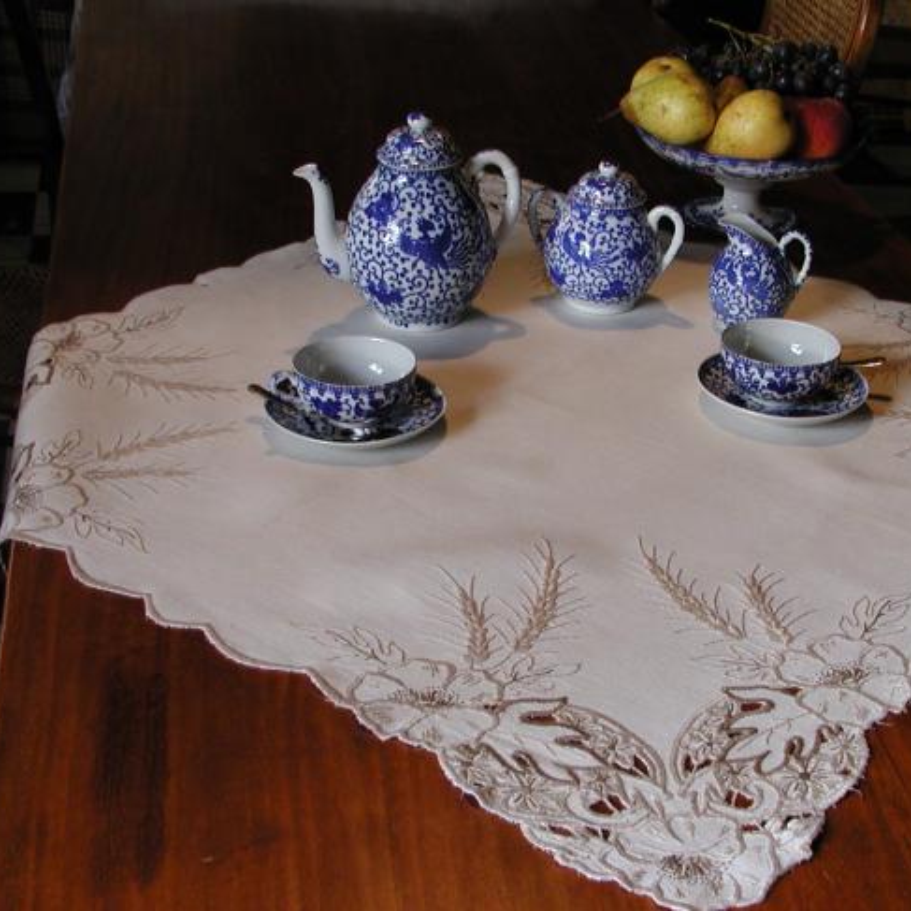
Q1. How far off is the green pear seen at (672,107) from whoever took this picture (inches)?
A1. The camera is 78.0 in from the green pear seen at (672,107).

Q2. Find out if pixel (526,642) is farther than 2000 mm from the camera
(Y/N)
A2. N

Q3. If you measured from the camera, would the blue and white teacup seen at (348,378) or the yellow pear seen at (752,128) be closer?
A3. That's the blue and white teacup.

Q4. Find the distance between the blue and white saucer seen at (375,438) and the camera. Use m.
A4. I'd estimate 1.638 m.

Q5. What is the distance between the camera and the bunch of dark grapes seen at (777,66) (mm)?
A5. Its depth is about 2051 mm.

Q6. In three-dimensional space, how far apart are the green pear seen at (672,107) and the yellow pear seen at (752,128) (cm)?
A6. It comes to 8.0 cm.

